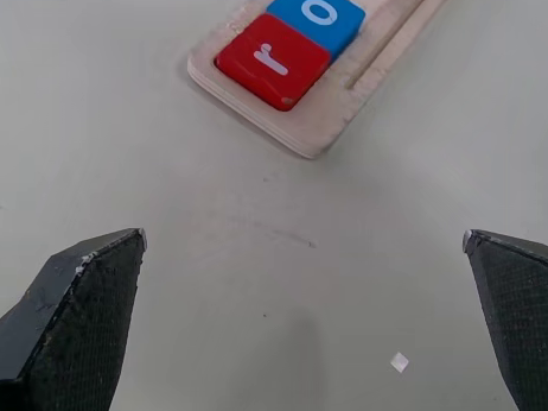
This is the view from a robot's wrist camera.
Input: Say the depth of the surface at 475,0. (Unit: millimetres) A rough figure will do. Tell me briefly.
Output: 217 millimetres, roughly.
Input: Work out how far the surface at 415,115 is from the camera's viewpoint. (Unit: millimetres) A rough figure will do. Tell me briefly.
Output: That's 180 millimetres.
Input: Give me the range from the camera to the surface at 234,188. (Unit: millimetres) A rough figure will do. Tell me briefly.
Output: The camera is 150 millimetres from the surface at 234,188.
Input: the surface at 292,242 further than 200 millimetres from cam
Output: no
